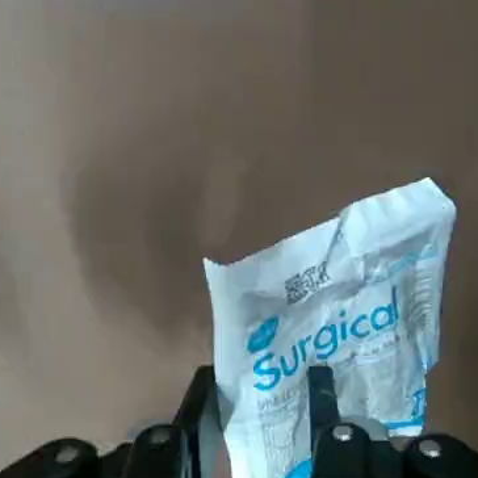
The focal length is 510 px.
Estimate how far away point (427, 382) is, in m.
0.24
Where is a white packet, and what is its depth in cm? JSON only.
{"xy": [343, 294], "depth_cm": 14.4}
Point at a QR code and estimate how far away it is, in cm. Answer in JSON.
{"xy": [302, 284], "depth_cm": 13.6}
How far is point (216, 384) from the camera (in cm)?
13.8
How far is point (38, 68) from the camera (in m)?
0.11
